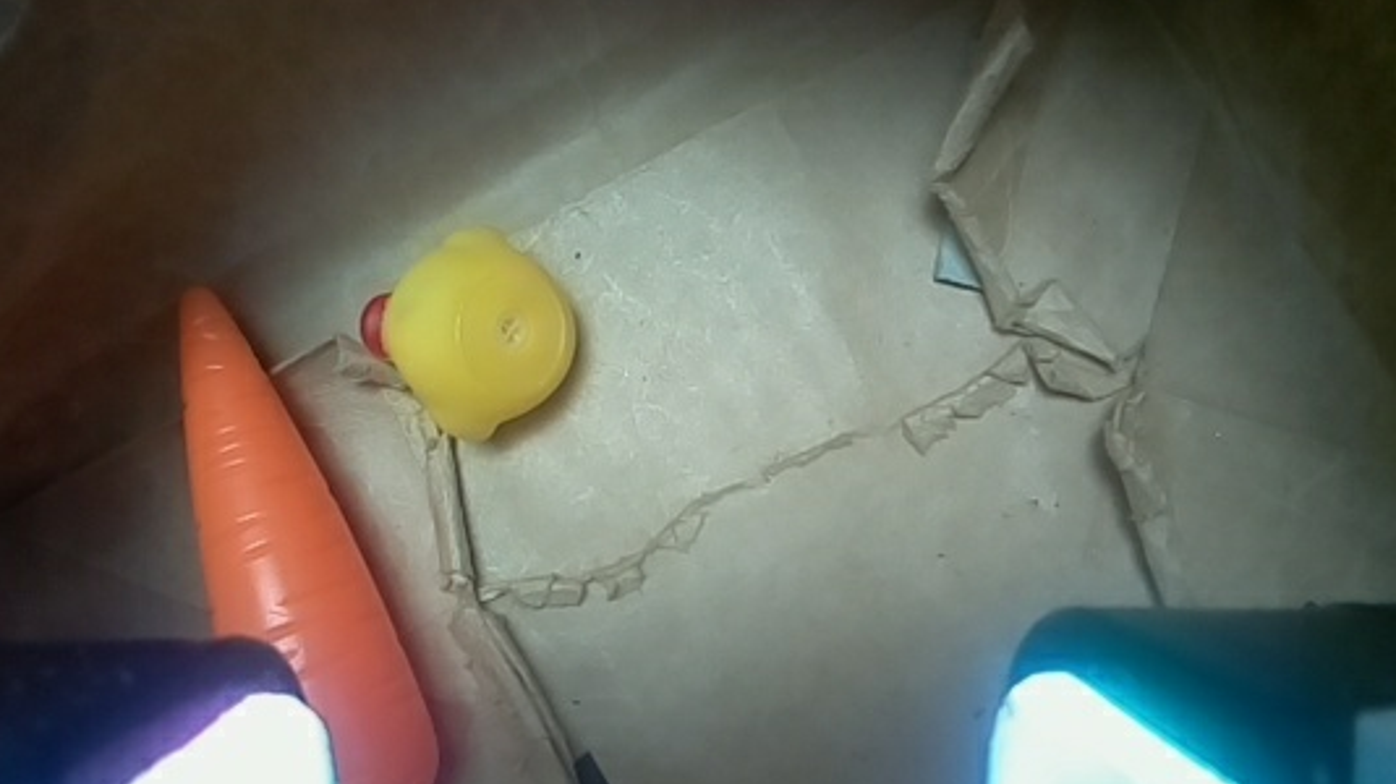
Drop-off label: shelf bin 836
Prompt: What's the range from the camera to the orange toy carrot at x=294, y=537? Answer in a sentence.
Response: I'd say 13.8 cm.

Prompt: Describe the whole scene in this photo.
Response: A yellow rubber toy with a red tip and an orange carrot-shaped toy lie on creased, torn brown paper. A small light blue piece pokes out from under a fold of the paper on the right. Two dark gripper fingers with brightly lit areas show at the bottom corners.

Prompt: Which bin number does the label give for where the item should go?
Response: The item should go in bin 836.

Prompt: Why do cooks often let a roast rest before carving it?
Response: Resting helps the meat keep more of its juices when it is cut.

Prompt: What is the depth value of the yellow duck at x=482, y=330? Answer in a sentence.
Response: It's roughly 14.1 cm from the lens.

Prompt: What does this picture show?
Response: It shows a yellow rubber toy and an orange carrot-shaped toy on wrinkled brown paper, with parts of a gripper at the bottom edge.

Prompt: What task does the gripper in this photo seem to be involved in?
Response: It seems to be getting ready to pick up one of the toys lying on the papered surface.

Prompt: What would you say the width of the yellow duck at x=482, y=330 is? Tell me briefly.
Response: About 3.0 cm, judging by the image.

